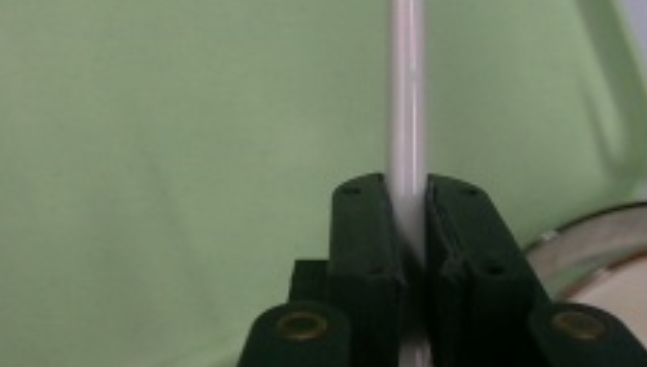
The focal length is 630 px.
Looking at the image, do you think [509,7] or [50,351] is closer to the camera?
[50,351]

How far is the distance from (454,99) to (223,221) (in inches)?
3.36

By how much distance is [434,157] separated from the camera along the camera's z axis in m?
0.21

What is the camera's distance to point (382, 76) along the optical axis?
20.6cm

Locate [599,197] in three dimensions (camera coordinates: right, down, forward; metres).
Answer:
(0.095, 0.005, 0.212)

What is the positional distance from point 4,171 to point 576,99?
0.610ft

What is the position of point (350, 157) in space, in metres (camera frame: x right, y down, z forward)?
(0.009, -0.008, 0.203)

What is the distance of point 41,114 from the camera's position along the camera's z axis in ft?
0.63

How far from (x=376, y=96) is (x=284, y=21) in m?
0.04

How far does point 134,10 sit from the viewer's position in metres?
0.20

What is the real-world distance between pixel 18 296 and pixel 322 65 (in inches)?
4.55

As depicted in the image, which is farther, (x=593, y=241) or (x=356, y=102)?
(x=356, y=102)

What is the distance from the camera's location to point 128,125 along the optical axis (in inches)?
7.67

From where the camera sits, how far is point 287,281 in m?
0.20

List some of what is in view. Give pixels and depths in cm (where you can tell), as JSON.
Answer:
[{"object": "tray", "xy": [99, 105], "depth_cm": 19.4}, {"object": "chopstick", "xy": [405, 62]}]

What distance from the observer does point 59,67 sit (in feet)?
0.64

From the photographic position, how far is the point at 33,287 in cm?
18.9
